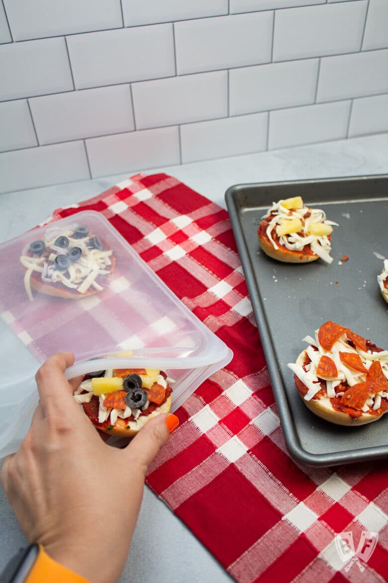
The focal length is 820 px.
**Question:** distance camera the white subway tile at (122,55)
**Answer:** about 101.7 centimetres

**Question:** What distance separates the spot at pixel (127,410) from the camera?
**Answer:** about 76.2 centimetres

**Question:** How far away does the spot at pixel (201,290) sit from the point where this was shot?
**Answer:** about 95.8 centimetres

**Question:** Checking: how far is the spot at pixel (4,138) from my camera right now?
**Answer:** about 104.8 centimetres

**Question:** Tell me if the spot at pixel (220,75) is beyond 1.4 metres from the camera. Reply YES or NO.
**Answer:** NO

